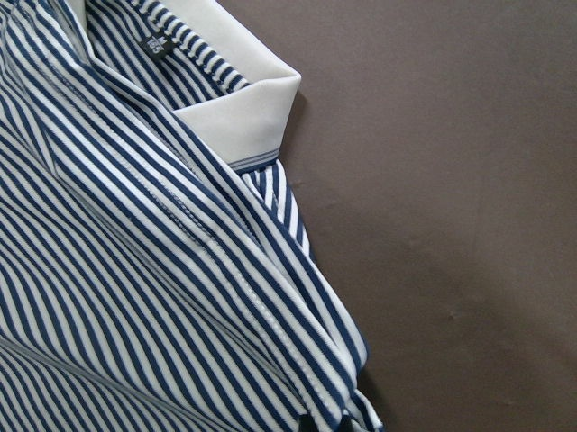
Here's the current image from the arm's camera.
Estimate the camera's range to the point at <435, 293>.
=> 18.5 centimeters
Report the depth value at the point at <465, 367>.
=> 17.9 centimeters
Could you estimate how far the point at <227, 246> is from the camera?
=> 16.5 centimeters
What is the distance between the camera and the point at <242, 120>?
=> 19.6 centimeters
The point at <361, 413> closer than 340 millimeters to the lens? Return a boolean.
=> true
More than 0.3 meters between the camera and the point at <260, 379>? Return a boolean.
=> false
